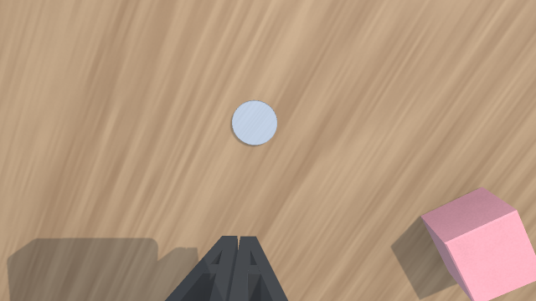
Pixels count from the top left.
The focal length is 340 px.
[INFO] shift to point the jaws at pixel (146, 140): 1.8 inches to the left, 0.6 inches up
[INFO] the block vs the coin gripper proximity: The coin
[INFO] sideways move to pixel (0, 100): 4.1 inches to the left
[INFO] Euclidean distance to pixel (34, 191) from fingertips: 4.4 inches
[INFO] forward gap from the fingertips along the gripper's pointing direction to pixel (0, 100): 2.2 inches
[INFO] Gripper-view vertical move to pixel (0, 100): Up
